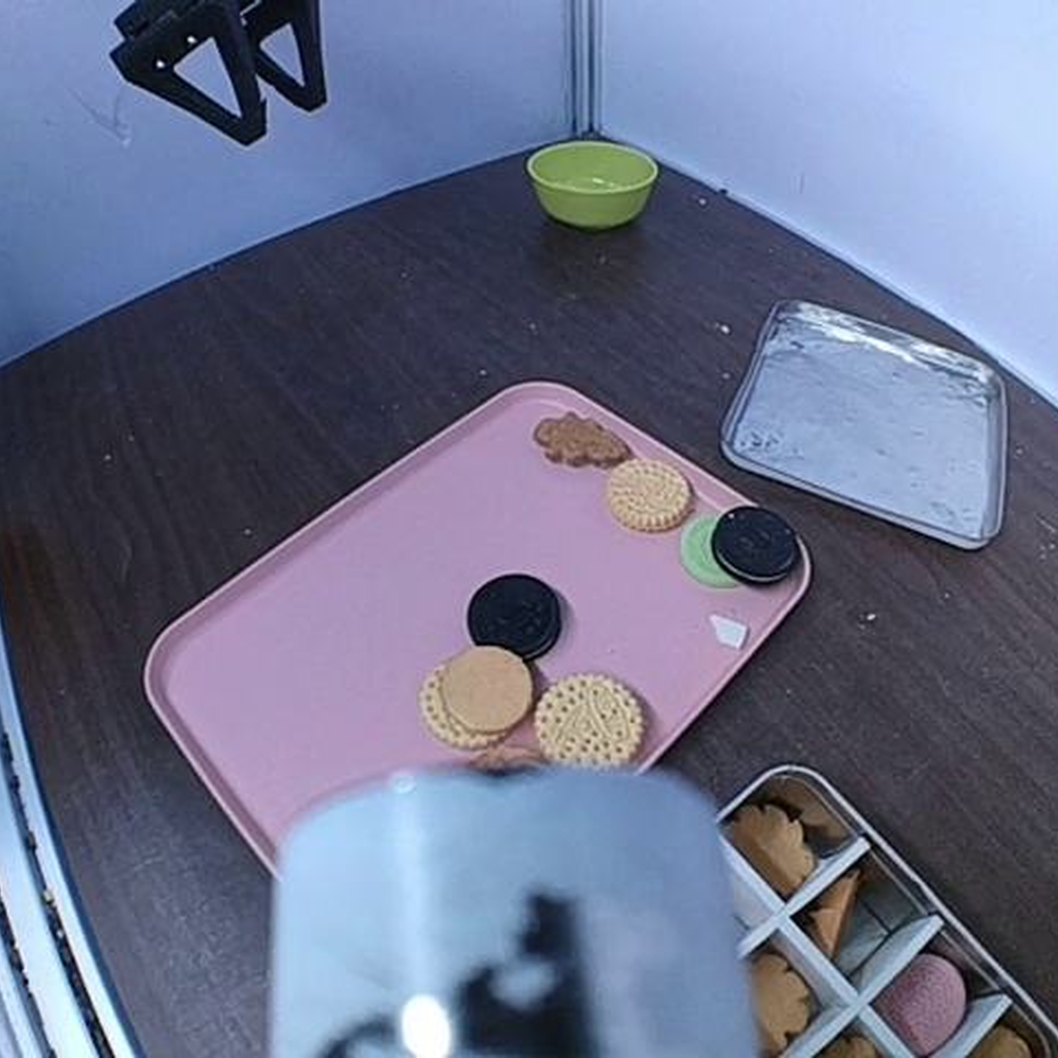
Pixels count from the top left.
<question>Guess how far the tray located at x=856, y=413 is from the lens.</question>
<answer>457 millimetres</answer>
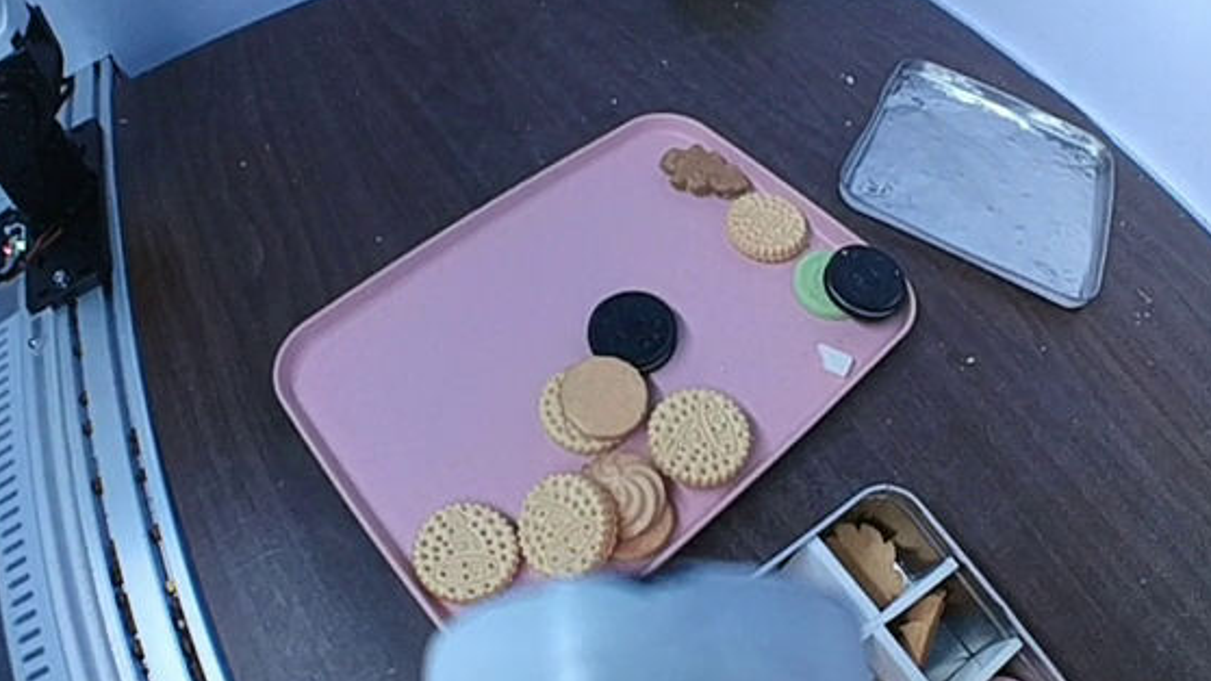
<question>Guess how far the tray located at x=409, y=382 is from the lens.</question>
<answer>366 millimetres</answer>
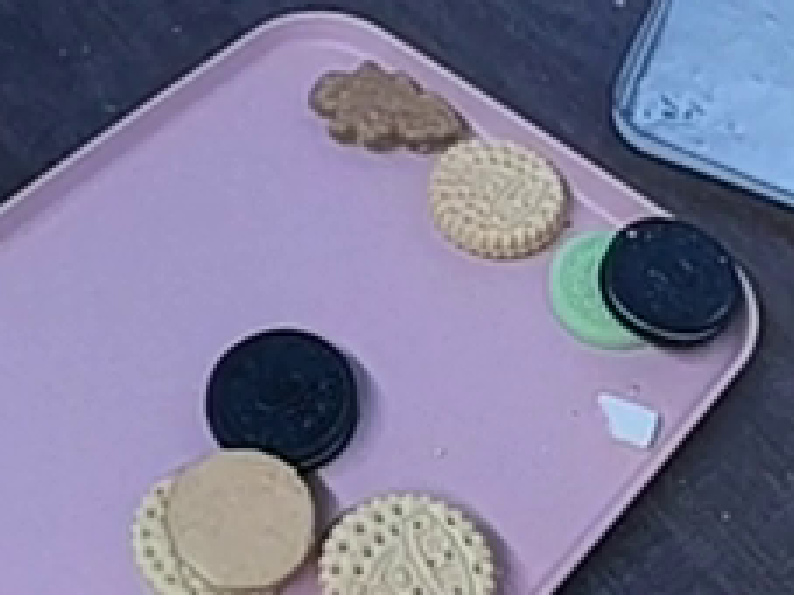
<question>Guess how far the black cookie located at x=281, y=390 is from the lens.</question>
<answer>355 millimetres</answer>
